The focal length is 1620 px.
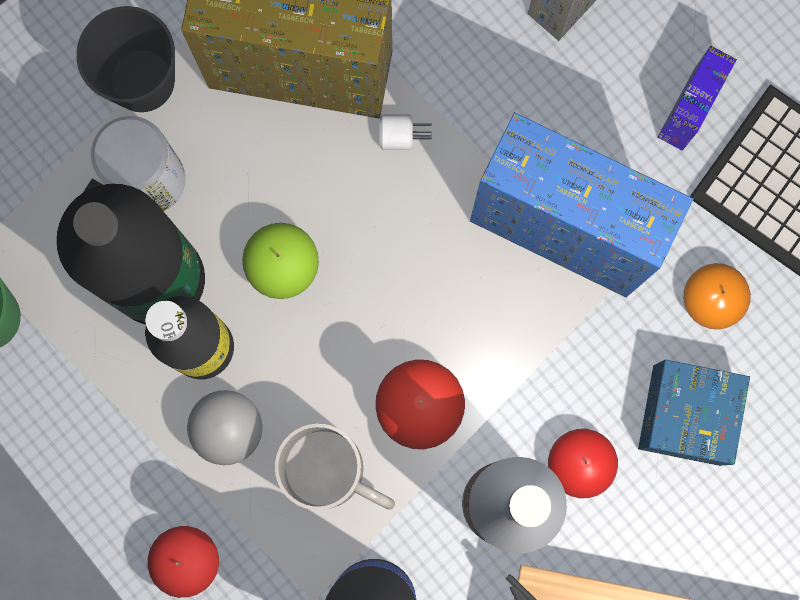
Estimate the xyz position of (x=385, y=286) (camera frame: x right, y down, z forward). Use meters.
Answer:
(-0.013, -0.012, 1.488)

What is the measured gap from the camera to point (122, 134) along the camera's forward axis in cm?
138.1

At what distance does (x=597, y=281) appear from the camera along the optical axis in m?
1.476

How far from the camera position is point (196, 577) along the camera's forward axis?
4.611 ft

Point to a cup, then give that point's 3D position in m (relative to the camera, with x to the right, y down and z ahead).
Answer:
(128, 58), at (-0.253, -0.225, 1.510)

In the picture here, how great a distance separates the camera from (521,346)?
1.482 meters

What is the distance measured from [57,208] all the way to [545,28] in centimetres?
48.4

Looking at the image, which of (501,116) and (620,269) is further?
(501,116)

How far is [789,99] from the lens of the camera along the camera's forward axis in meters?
1.495

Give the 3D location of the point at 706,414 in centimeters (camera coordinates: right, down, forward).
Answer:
(26.6, 10.0, 140.6)

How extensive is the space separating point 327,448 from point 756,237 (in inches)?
17.19

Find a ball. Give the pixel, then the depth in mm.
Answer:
(224,427), 1406 mm

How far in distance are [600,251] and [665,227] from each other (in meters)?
0.068

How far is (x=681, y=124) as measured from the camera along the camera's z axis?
56.25 inches

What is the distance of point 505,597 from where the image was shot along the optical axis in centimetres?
145.5

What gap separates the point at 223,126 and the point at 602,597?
1.804 ft

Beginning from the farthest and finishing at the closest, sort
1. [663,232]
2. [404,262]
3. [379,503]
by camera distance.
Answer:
[404,262] → [379,503] → [663,232]

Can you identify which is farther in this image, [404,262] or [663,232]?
[404,262]

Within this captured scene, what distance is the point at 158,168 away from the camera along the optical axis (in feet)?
4.519
